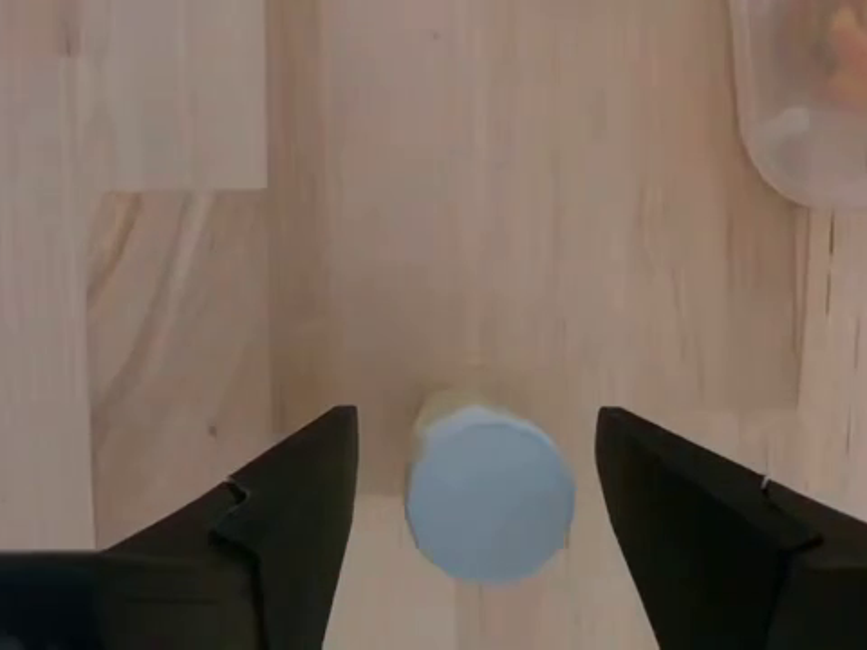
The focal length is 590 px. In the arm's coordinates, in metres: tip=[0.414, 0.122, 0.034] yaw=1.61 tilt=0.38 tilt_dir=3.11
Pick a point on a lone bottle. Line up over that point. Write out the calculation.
Lone bottle: pixel (488, 492)
Where the gripper would land: (486, 426)
Error right in the picture ≈ -0.002 m
Error up in the picture ≈ -0.006 m
Picture right, in the arm's axes = (cos(yaw), sin(yaw)) = (cos(1.61), sin(1.61)) = (-0.039, 0.999)
Picture up, in the arm's axes = (-sin(yaw), cos(yaw)) = (-0.999, -0.039)
Move = error right × picture right + error up × picture up = -0.002 × (-0.039, 0.999) + (-0.006) × (-0.999, -0.039) = (0.006, -0.002) m
New position = tip + move = (0.414, 0.122) + (0.006, -0.002) = (0.420, 0.120) m
Distance to move = √(0.006² + (-0.002)²) = 0.006 m
Already lined up (within 0.02 m)? 0.006 < 0.02, so yes
